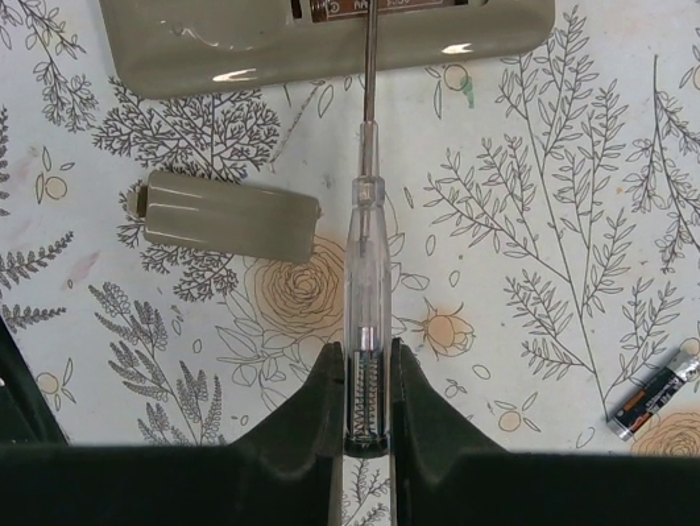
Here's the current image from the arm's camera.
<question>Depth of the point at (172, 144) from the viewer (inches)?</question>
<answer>7.0 inches</answer>
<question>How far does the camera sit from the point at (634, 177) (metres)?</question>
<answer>0.181 metres</answer>
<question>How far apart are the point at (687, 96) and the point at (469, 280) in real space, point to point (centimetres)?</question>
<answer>9.8 centimetres</answer>
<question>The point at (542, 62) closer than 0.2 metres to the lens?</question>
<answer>Yes</answer>
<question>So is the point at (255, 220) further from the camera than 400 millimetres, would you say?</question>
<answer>No</answer>
